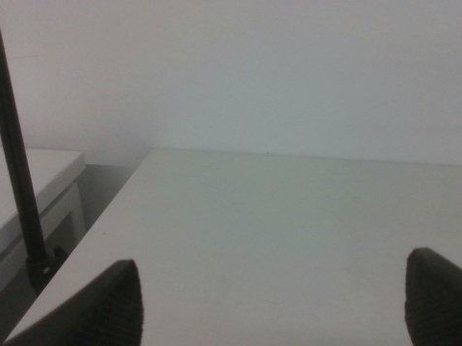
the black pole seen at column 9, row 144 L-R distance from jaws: left by 258 millimetres
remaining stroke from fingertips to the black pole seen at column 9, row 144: 321 millimetres
